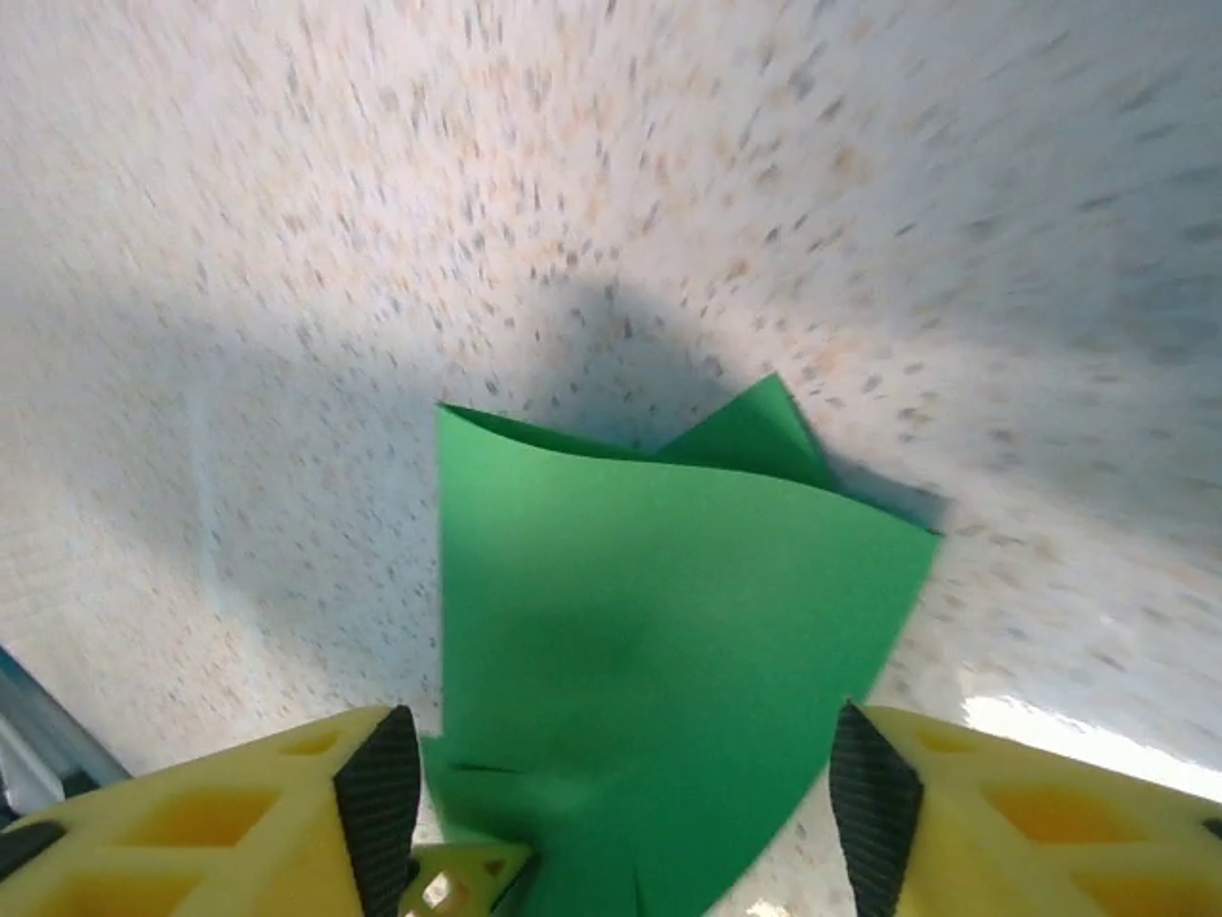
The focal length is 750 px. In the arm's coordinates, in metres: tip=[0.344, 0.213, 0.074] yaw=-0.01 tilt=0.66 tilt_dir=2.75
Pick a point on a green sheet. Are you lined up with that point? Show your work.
Green sheet: at (669, 619)
Going straight down, the gripper lands at: (813, 588)
Gap right in the image ~ -0.031 m
Gap up in the image ~ -0.013 m
Image right, in the arm's axes = (cos(yaw), sin(yaw)) = (cos(-0.01), sin(-0.01)) = (1.000, -0.010)
Image up, in the arm's axes = (-sin(yaw), cos(yaw)) = (0.010, 1.000)
Move = gap right * image right + gap up * image up = -0.031 * (1.000, -0.010) + (-0.013) * (0.010, 1.000) = (-0.031, -0.013) m
New position = tip + move = (0.344, 0.213) + (-0.031, -0.013) = (0.313, 0.200) m
Distance to move = sqrt((-0.031)**2 + (-0.013)**2) = 0.034 m
Lined up (within 0.02 m)? 0.034 >= 0.02, so no
